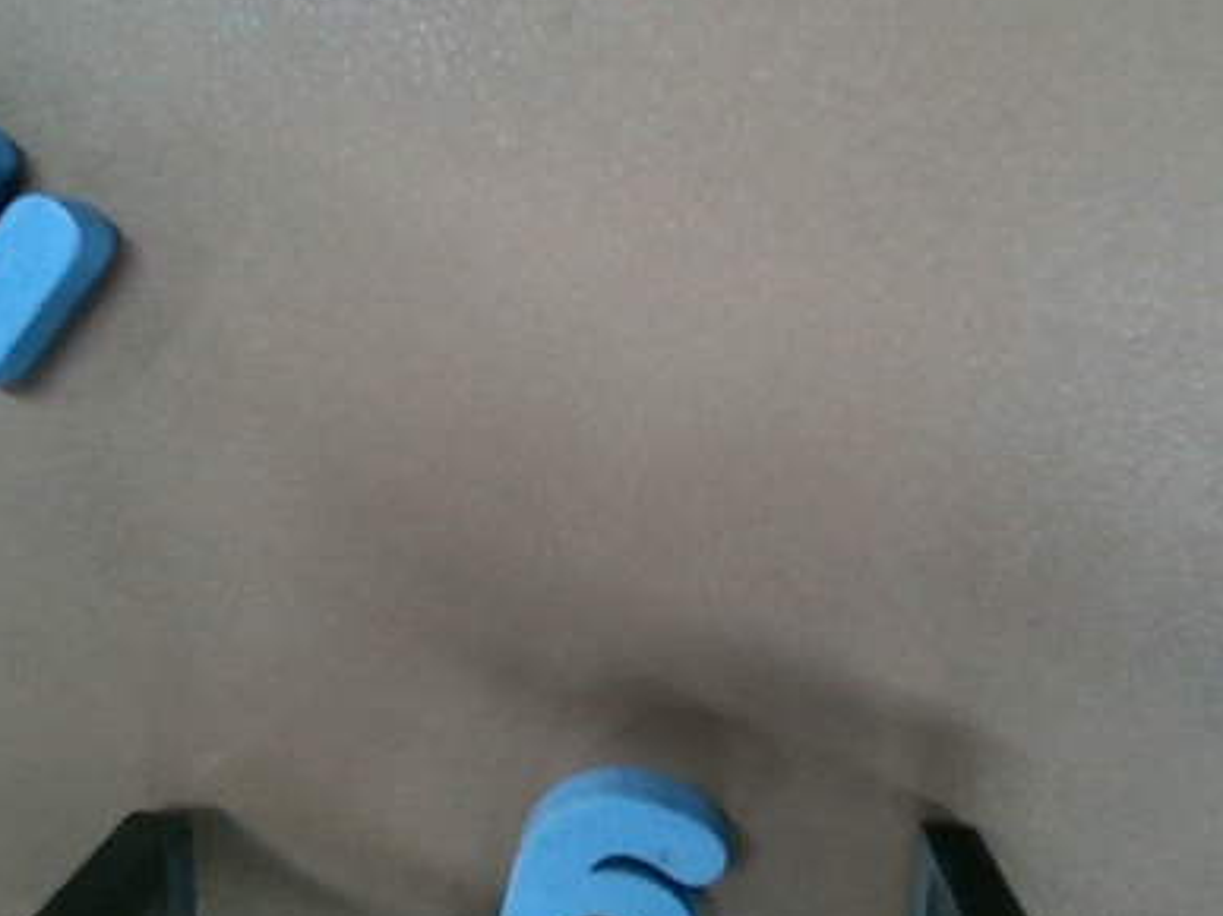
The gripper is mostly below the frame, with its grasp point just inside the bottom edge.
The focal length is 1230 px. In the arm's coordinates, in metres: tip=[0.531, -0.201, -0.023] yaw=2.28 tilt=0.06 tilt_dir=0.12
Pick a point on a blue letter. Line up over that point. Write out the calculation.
Blue letter: at (605, 901)
Where the gripper would land: (555, 880)
Offset right in the picture ≈ 0.008 m
Offset up in the picture ≈ 0.011 m
Picture right, in the arm's axes = (cos(yaw), sin(yaw)) = (cos(2.28), sin(2.28)) = (-0.651, 0.759)
Picture up, in the arm's axes = (-sin(yaw), cos(yaw)) = (-0.759, -0.651)
Move = offset right × picture right + offset up × picture up = 0.008 × (-0.651, 0.759) + 0.011 × (-0.759, -0.651) = (-0.014, -0.001) m
New position = tip + move = (0.531, -0.201) + (-0.014, -0.001) = (0.517, -0.202) m
Length of the move = √((-0.014)² + (-0.001)²) = 0.014 m
Lined up to begin with (within 0.02 m)? 0.014 < 0.02, so yes
